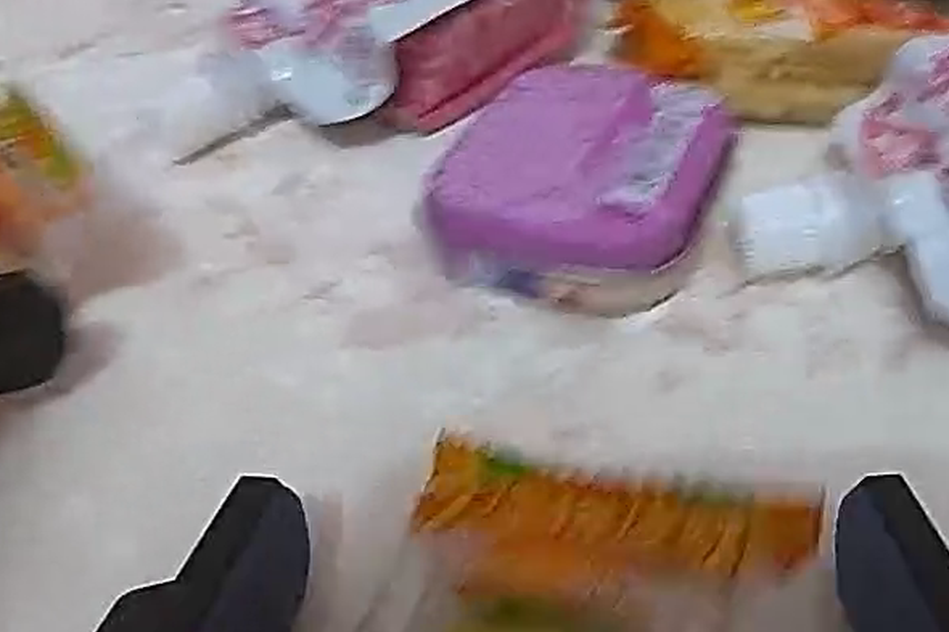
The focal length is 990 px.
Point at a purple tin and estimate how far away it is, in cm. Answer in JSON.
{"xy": [578, 188], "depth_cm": 16.2}
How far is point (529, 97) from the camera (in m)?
0.186
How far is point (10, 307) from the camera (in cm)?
13.2
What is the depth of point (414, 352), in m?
0.155
